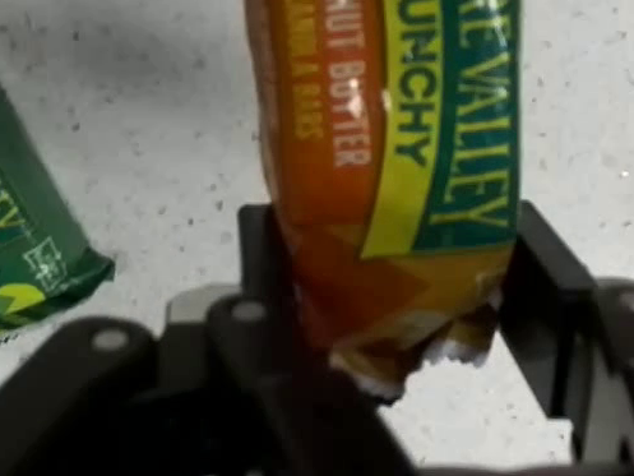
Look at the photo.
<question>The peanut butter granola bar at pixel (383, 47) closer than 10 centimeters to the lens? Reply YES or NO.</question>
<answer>NO</answer>
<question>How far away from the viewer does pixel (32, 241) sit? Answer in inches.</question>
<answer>9.2</answer>
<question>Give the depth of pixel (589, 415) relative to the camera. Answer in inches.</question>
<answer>5.1</answer>
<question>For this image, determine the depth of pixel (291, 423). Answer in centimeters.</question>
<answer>9.6</answer>
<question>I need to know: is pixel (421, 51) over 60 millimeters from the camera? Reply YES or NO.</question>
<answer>YES</answer>
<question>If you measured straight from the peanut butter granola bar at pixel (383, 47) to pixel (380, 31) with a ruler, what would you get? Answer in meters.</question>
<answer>0.002</answer>
